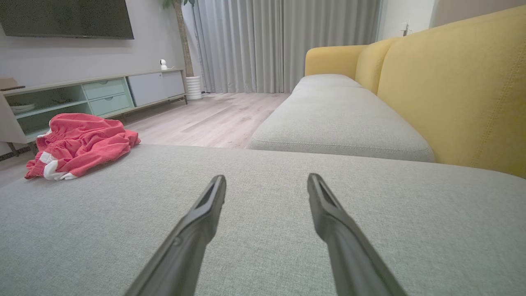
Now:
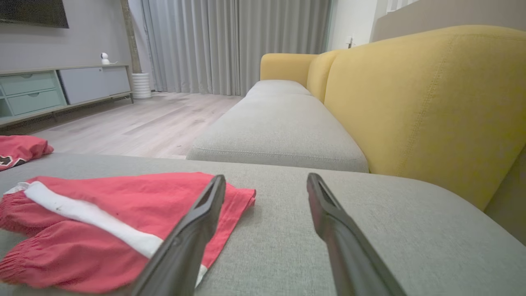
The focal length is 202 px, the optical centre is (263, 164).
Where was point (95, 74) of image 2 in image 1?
[156, 79]
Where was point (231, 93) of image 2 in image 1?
[274, 91]
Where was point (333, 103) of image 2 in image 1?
[389, 94]
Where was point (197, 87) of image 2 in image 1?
[242, 87]
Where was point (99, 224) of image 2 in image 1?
hidden
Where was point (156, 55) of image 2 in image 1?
[205, 58]
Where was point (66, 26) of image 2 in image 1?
[132, 37]
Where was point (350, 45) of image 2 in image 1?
[405, 32]
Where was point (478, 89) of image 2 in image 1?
out of view
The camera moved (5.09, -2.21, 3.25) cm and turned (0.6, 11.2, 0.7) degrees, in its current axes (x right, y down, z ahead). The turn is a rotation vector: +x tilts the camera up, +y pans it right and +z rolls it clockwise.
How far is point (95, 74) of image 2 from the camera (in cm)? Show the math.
Match in image 1: (156, 79)
Lens distortion: too large to triangulate
Depth by eye: about 210.3 cm
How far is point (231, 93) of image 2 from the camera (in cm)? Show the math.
Match in image 1: (274, 91)
Lens distortion: small
Corrected for the turn = (274, 91) rotated by (-0.6, -11.2, -0.7) degrees = (233, 93)
Disparity in x = 233 - 231 = 2 px, too small to triangulate
Depth by eye: about 365.3 cm
